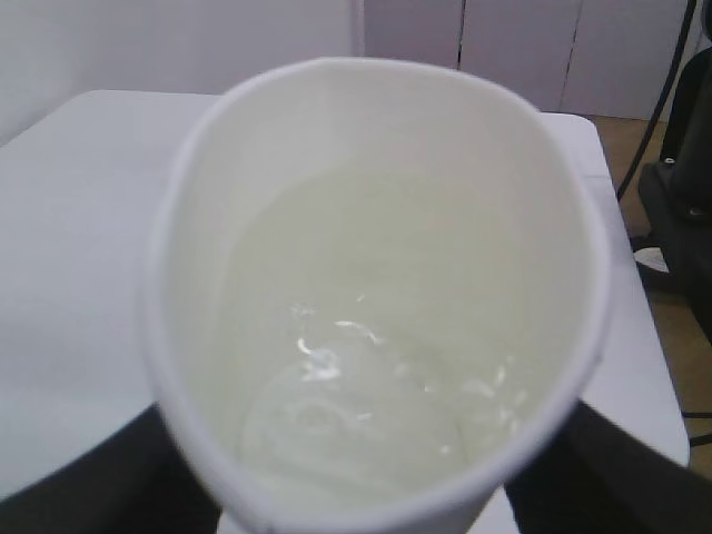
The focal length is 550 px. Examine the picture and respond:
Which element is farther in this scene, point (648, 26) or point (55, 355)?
point (648, 26)

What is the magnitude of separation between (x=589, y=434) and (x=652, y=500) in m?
0.014

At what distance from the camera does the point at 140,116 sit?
61.2 cm

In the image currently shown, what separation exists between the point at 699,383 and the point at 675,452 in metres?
1.034

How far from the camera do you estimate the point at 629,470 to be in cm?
6.8

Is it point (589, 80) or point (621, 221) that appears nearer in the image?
point (621, 221)

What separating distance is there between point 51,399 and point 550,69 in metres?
2.187

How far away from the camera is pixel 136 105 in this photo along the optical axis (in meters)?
0.633

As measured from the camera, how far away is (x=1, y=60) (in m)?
0.553

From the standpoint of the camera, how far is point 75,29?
0.641 metres

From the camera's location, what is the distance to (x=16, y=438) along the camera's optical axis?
29.4 centimetres

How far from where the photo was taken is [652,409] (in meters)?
0.303

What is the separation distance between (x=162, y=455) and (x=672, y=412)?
30.7 cm

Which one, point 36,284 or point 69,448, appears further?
point 36,284

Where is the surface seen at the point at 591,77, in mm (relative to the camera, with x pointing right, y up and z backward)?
(908, 663, -2129)

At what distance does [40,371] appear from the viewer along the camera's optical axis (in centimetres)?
33.0

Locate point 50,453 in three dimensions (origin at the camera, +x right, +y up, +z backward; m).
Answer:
(-0.158, -0.106, -0.287)
